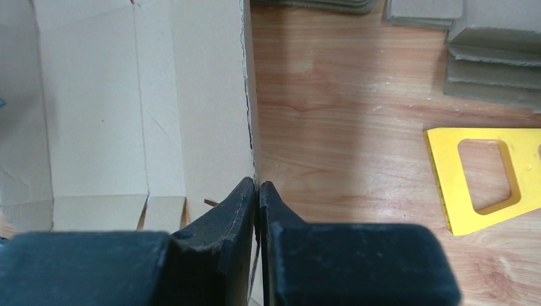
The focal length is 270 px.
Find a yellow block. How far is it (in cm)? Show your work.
Pixel: (519, 140)
Opposite edges: (482, 128), (482, 228)
Apparent size = 228 − 128 = 100 px
Real size ≈ 8.4 cm
Distance = focal length × real size ÷ apparent size = 270 × 8.4 ÷ 100 = 22.7 cm
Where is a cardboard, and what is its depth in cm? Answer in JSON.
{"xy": [432, 14], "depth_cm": 22.6}
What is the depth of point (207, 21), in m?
0.319
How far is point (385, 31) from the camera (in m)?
0.262
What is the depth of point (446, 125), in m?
0.248
